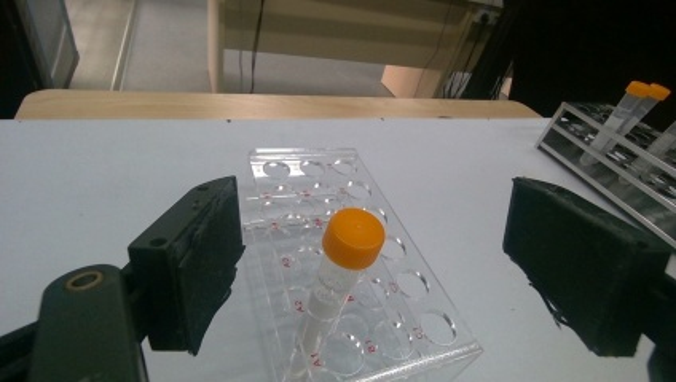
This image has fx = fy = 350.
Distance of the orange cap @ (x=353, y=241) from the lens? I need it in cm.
About 11.8 cm
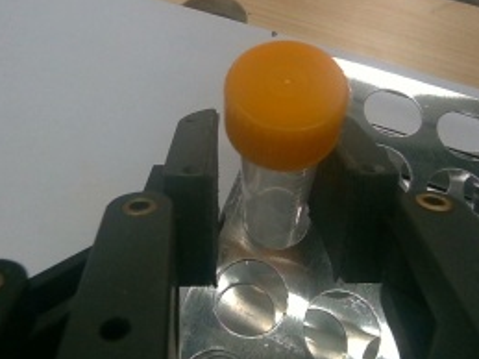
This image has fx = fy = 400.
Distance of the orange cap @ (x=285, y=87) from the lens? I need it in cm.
About 6.1 cm
